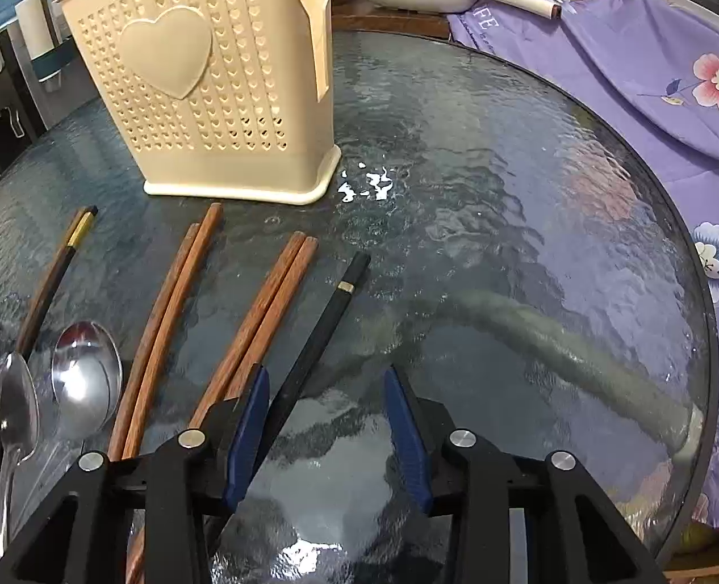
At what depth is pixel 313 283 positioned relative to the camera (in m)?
0.16

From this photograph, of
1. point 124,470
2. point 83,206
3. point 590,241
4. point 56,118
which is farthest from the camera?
point 56,118

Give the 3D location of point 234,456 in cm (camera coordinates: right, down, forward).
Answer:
(-2.9, 3.9, 7.3)

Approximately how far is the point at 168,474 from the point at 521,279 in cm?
16.7

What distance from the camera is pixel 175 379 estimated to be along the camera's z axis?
0.440 ft

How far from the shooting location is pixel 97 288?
162 mm

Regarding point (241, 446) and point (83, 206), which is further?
point (83, 206)

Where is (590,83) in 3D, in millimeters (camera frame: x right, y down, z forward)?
(431, -367, 444)

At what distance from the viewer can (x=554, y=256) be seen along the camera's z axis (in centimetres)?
17.3

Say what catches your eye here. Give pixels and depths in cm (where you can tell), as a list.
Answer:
- slim black chopstick [320,336]: 14.4 cm
- round textured-glass tabletop [525,211]
- perforated cream plastic utensil holder [218,70]: 12.9 cm

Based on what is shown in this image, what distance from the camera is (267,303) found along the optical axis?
149 mm

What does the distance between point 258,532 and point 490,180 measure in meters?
0.23

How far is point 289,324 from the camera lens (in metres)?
0.15

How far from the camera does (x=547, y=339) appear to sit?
0.14m

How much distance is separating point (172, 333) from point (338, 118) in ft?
0.68

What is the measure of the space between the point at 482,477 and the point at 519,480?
0.040 ft

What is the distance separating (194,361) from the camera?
0.14 metres
